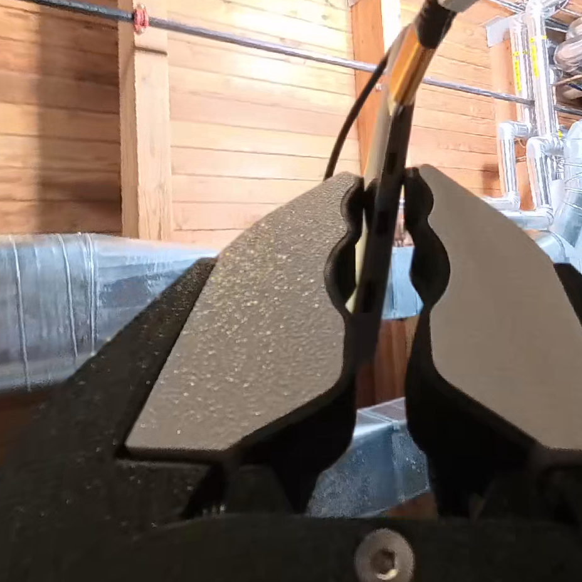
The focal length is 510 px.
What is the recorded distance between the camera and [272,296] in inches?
3.52

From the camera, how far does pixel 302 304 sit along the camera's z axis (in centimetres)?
8.7

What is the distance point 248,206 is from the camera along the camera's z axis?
255.2 centimetres

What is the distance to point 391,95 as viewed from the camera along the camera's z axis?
130 mm

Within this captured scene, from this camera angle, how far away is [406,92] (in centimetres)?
12.7

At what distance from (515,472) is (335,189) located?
71mm

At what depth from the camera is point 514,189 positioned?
9.234 ft

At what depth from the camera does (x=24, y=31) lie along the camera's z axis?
2129 millimetres

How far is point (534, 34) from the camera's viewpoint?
264.3 centimetres

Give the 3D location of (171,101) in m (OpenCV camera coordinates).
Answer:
(-0.530, -0.892, 2.367)

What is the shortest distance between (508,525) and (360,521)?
0.01 m

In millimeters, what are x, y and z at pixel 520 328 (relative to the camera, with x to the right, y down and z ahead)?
(37, 6, 77)

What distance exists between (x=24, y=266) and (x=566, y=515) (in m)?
1.75

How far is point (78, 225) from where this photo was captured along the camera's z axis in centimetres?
226.1

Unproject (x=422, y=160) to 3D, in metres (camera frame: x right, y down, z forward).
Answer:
(0.843, -0.838, 3.033)
